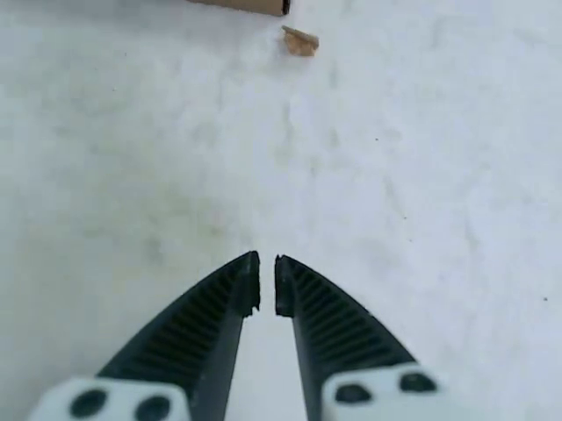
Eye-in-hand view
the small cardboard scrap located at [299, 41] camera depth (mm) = 205
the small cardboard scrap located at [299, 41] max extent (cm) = 1.8
